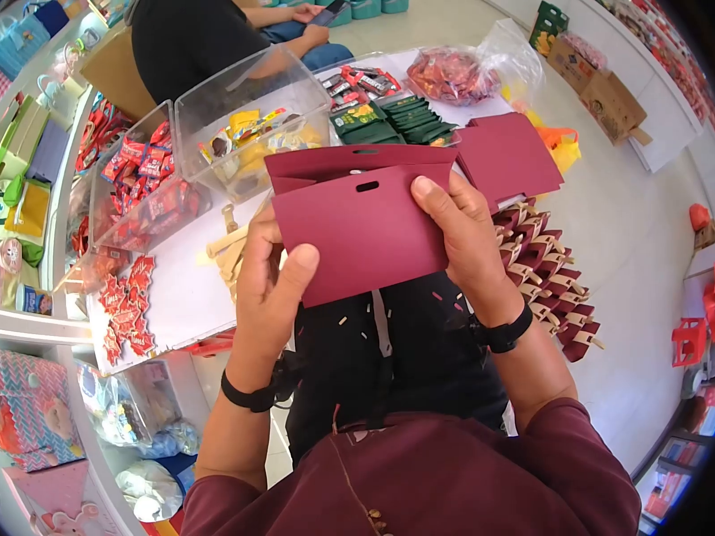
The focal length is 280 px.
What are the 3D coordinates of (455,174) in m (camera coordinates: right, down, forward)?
(0.091, -0.084, 0.230)

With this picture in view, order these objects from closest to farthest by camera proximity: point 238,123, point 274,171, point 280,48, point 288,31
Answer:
point 274,171 → point 280,48 → point 238,123 → point 288,31

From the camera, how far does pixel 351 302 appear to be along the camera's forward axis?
495 mm

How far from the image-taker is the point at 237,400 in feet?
0.812

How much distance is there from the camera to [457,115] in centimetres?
49.8

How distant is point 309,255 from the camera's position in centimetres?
21.5

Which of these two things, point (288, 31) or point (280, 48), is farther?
point (288, 31)

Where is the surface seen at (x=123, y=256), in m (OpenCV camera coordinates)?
(-0.521, -0.025, 0.450)

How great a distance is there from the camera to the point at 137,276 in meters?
0.458

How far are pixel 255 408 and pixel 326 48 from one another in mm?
802

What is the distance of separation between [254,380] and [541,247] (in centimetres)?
95.8

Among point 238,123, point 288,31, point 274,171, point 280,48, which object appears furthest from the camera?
point 288,31

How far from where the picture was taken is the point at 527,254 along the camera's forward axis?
2.747 ft

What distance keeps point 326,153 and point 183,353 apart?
0.971 m

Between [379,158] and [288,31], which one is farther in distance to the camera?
[288,31]

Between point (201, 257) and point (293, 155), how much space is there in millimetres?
377

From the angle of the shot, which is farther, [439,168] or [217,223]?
[217,223]

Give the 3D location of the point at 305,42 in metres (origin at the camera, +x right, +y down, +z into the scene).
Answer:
(-0.119, -0.604, 0.541)

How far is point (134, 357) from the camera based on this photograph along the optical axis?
0.429 meters

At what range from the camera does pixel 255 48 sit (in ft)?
1.278

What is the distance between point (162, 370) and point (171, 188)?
67.1 centimetres

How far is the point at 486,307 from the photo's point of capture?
0.855 feet

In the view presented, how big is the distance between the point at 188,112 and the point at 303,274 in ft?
1.630
